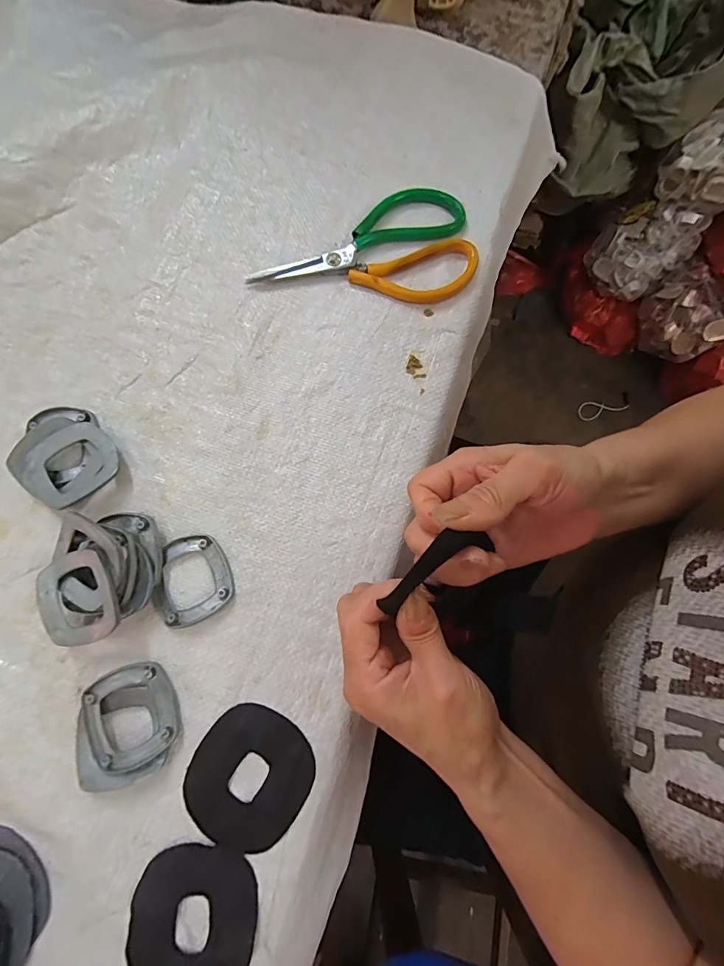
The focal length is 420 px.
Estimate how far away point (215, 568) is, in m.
0.303
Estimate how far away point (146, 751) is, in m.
0.279
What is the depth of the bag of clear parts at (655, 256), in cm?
97.0
